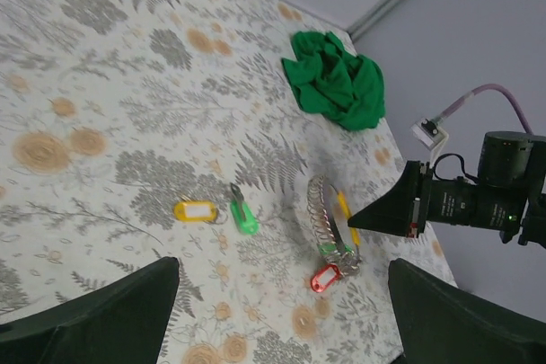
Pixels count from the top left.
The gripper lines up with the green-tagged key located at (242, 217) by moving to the left.
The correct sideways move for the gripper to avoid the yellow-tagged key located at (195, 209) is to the right.
